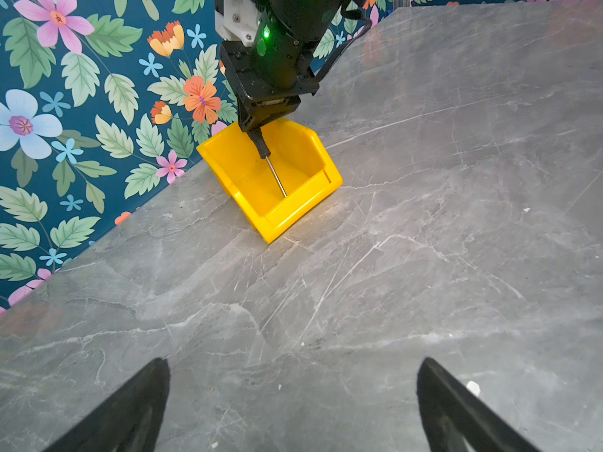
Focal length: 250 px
- Which one is deeper in the image, pixel (489, 237) or pixel (419, 171)?
= pixel (419, 171)
- Which one is deeper in the image, pixel (560, 180) or pixel (241, 136)?
= pixel (241, 136)
- Which one is deeper in the image, pixel (43, 368) or pixel (450, 41)?
= pixel (450, 41)
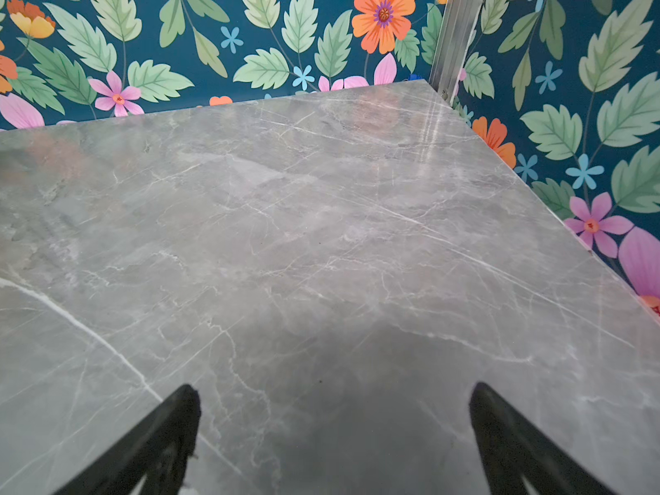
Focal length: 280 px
- Which one is deeper in the image, pixel (396, 329) or pixel (213, 409)?
= pixel (396, 329)
- Which one is deeper in the image, pixel (481, 441) or pixel (244, 363)?
= pixel (244, 363)
- Which one is deeper in the image, pixel (218, 151) or pixel (254, 254)?
= pixel (218, 151)
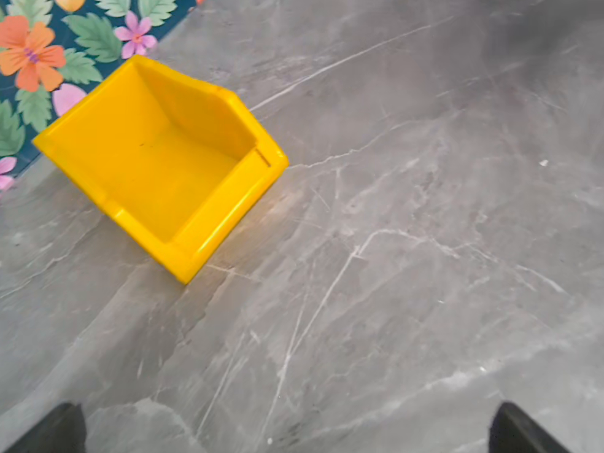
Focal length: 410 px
- Which one is deeper in the image, pixel (88, 399) or pixel (558, 346)?
= pixel (88, 399)
- Which one is deeper in the image, pixel (585, 390) or pixel (236, 434)?
= pixel (236, 434)
